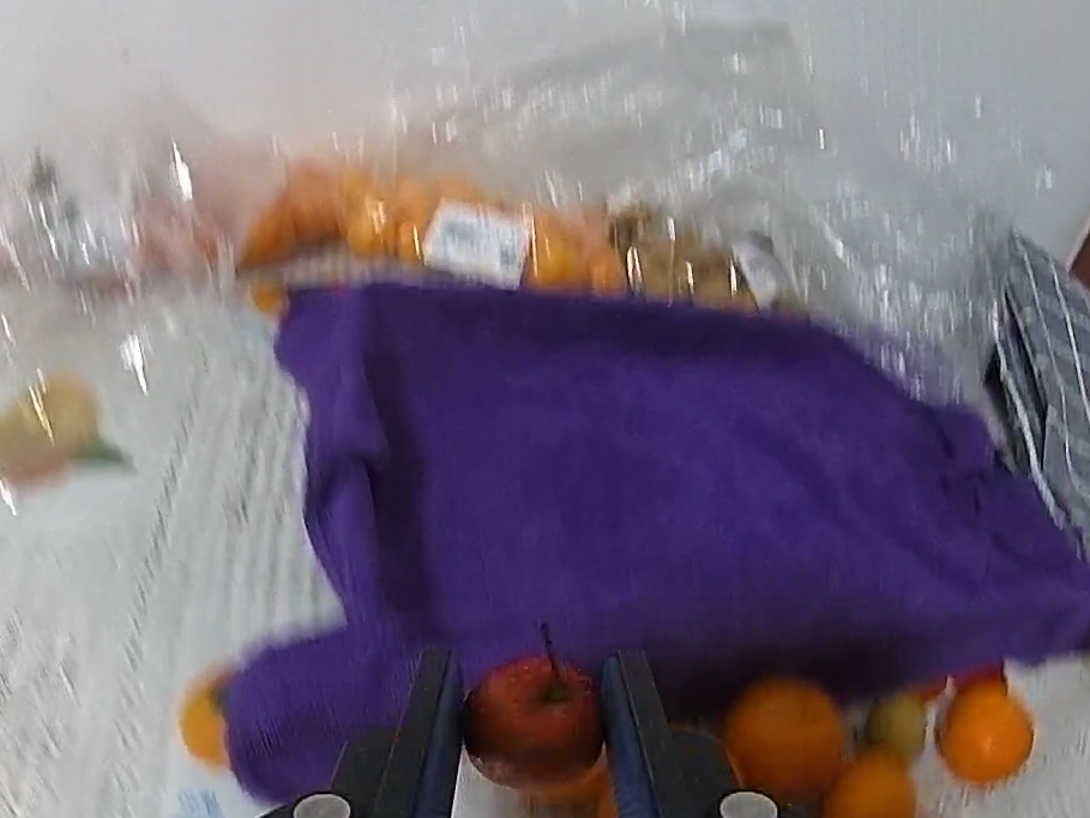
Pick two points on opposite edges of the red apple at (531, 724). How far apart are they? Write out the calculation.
True size ≈ 2.1 cm
Endpoints: (522, 659), (541, 785)
Size in the image = sqrt((541 - 522)^2 + (785 - 659)^2) = 127 px
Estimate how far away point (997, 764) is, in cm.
21.7
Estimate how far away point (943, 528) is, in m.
0.329
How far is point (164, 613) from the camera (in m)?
0.223
